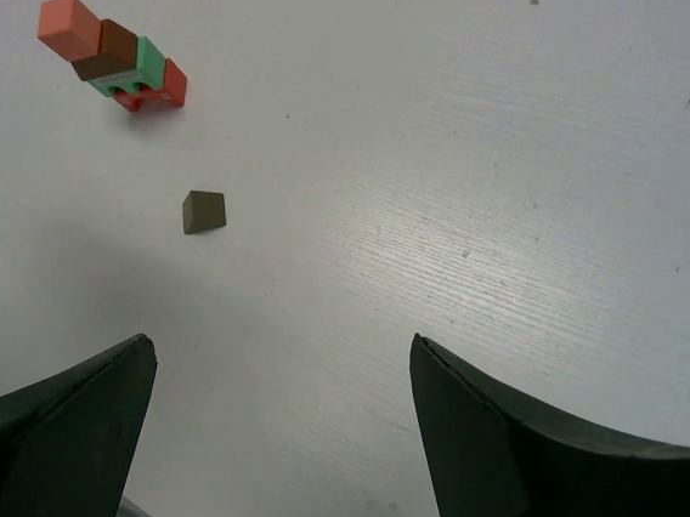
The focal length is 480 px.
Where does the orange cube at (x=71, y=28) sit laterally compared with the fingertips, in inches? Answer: About 6.2 in left.
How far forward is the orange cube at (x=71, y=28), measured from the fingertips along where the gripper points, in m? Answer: 0.270 m from the fingertips.
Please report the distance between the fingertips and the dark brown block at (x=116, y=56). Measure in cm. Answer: About 32.2 cm straight-line.
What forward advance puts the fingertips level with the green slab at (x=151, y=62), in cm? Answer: Looks like 31.0 cm.
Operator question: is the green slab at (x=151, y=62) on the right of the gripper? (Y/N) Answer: N
